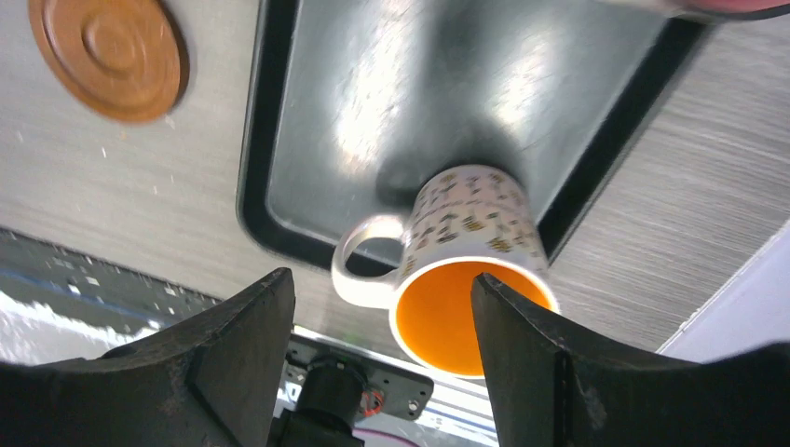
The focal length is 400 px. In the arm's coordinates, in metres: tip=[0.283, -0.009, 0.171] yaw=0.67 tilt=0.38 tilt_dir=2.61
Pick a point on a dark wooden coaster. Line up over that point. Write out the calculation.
Dark wooden coaster: pixel (111, 47)
Where the gripper would land: (417, 142)
Gap right in the picture ~ -0.219 m
Gap up in the picture ~ 0.061 m
Picture right, in the arm's axes = (cos(yaw), sin(yaw)) = (cos(0.67), sin(0.67)) = (0.784, 0.621)
Picture up, in the arm's axes = (-sin(yaw), cos(yaw)) = (-0.621, 0.784)
Move = gap right * picture right + gap up * picture up = -0.219 * (0.784, 0.621) + 0.061 * (-0.621, 0.784) = (-0.210, -0.088) m
New position = tip + move = (0.283, -0.009) + (-0.210, -0.088) = (0.073, -0.097) m
Distance to move = sqrt((-0.210)**2 + (-0.088)**2) = 0.228 m
Lined up to begin with (within 0.02 m)? 0.228 >= 0.02, so no
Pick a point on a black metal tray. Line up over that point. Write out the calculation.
Black metal tray: pixel (404, 92)
Where the gripper would land: (417, 142)
Gap right in the picture ~ -0.010 m
Gap up in the picture ~ 0.034 m
Picture right, in the arm's axes = (cos(yaw), sin(yaw)) = (cos(0.67), sin(0.67)) = (0.784, 0.621)
Picture up, in the arm's axes = (-sin(yaw), cos(yaw)) = (-0.621, 0.784)
Move = gap right * picture right + gap up * picture up = -0.010 * (0.784, 0.621) + 0.034 * (-0.621, 0.784) = (-0.029, 0.020) m
New position = tip + move = (0.283, -0.009) + (-0.029, 0.020) = (0.254, 0.011) m
Distance to move = sqrt((-0.029)**2 + 0.020**2) = 0.035 m
Lined up to begin with (within 0.02 m)? 0.035 >= 0.02, so no
